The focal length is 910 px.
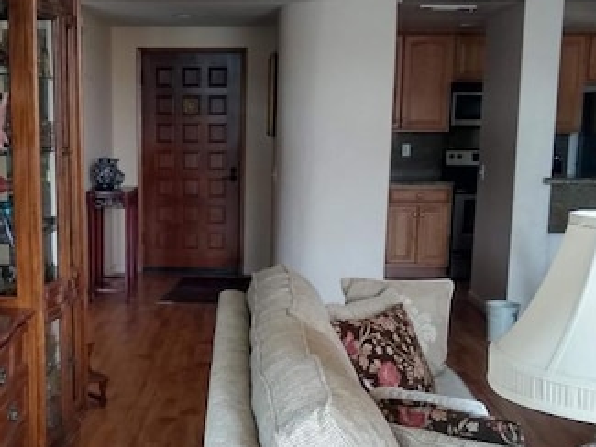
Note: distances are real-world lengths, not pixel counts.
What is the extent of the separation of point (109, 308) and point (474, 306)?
9.13ft

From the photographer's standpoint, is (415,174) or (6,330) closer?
(6,330)

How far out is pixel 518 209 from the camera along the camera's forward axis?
619 cm

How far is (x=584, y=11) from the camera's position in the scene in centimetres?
711

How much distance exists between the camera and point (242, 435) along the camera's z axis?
1996 mm

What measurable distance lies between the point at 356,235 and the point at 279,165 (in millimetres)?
787

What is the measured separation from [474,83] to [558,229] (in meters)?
2.71

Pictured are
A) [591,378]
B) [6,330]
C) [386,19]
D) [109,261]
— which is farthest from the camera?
[109,261]

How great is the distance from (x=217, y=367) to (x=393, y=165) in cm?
656

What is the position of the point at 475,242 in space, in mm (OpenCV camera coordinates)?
(1361, 157, 7210)

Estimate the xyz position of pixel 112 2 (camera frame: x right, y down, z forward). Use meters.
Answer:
(-1.26, -1.50, 6.19)

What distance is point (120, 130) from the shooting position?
26.8 feet

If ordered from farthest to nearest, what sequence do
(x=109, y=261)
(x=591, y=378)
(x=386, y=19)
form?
(x=109, y=261), (x=386, y=19), (x=591, y=378)

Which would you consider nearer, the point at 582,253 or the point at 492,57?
the point at 582,253

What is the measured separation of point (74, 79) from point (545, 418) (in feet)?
9.00

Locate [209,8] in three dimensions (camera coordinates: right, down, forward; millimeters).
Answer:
(-633, -1525, 6548)

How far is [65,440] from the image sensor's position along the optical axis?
3.70m

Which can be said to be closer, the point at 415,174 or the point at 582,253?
the point at 582,253

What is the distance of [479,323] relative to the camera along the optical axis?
6.55m

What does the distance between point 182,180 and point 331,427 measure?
672 cm

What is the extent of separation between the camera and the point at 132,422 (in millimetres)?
4181

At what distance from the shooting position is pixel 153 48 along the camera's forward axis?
8.09m

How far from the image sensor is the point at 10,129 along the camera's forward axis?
125 inches
